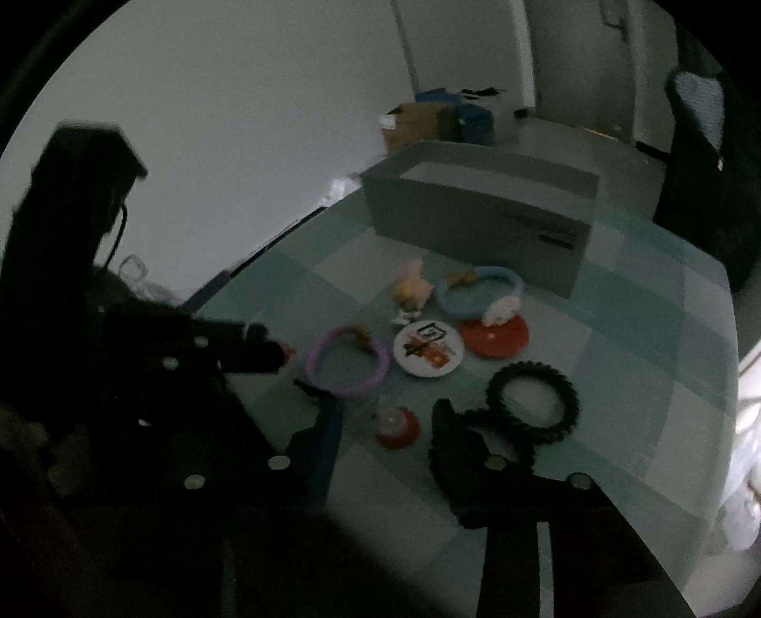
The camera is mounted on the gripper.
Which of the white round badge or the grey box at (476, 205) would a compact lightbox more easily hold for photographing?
The white round badge.

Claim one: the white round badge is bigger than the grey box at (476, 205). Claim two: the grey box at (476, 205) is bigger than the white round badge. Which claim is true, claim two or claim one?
Claim two.

